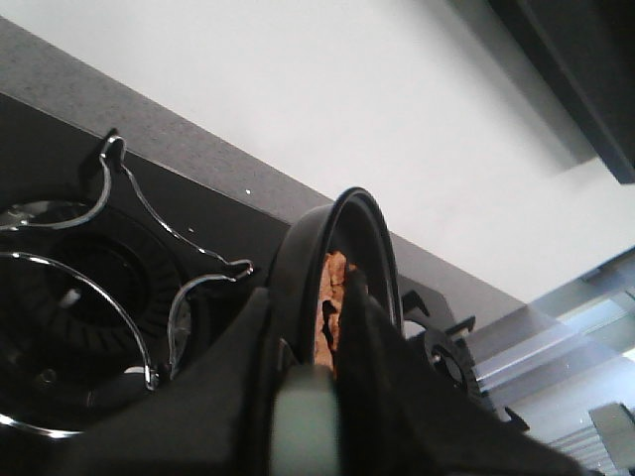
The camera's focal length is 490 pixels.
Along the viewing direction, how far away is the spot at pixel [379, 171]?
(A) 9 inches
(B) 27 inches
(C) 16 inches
B

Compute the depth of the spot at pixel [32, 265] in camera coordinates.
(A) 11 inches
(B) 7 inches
A

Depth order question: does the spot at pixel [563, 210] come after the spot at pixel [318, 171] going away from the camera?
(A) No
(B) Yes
B

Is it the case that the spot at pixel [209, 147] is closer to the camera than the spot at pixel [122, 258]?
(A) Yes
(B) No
B

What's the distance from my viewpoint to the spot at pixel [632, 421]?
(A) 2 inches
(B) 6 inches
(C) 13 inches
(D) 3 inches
C

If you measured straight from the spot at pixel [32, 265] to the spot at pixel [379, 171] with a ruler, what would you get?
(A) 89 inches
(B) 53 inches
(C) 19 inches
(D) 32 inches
C

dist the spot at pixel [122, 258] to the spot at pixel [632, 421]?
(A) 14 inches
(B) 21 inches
A

